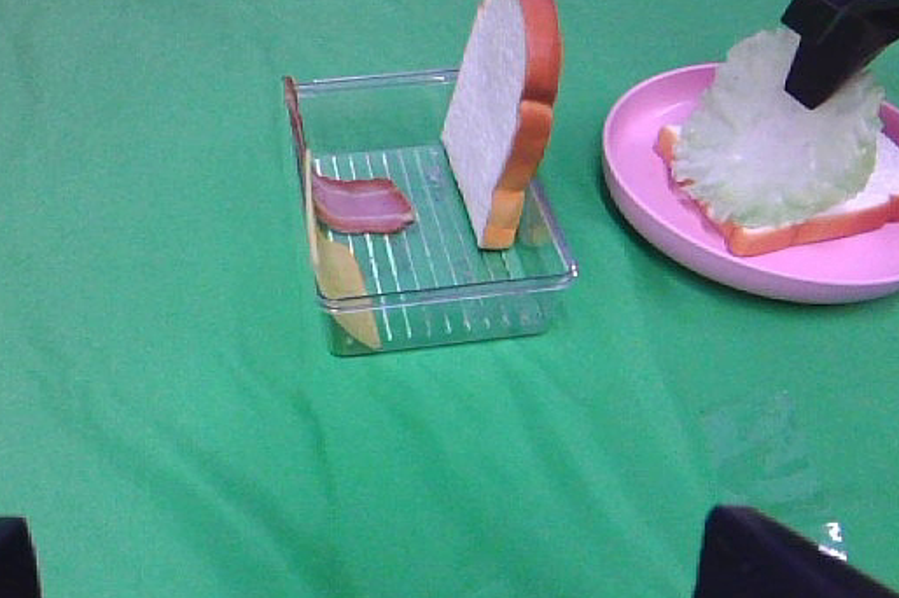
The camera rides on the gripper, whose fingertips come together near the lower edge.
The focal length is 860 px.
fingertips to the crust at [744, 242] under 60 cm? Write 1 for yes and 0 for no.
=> 1
